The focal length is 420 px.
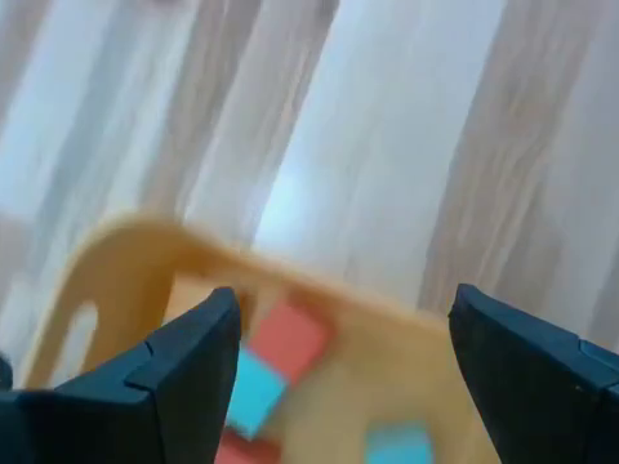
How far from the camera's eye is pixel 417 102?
0.747 feet

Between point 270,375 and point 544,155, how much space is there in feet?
0.58

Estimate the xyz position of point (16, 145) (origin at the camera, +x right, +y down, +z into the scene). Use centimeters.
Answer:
(-18.1, -5.4, 25.4)

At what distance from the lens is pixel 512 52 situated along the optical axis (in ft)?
0.73

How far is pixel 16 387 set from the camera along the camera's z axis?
0.24m

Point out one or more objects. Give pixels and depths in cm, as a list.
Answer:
- yellow tray [120,258]: 17.9 cm

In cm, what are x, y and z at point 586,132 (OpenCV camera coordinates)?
(14.4, -5.2, 21.7)

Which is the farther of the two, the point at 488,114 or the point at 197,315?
the point at 488,114

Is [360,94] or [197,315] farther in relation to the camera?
[360,94]

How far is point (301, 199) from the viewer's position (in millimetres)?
231

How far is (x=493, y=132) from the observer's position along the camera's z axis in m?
0.22

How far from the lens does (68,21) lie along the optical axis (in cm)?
25.5

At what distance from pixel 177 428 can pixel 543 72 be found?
0.24 meters

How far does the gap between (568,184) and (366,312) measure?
123 mm

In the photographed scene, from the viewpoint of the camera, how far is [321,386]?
22.1cm

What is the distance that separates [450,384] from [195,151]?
18.8 centimetres

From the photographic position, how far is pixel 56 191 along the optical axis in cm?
24.9

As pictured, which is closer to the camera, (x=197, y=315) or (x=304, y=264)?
(x=197, y=315)
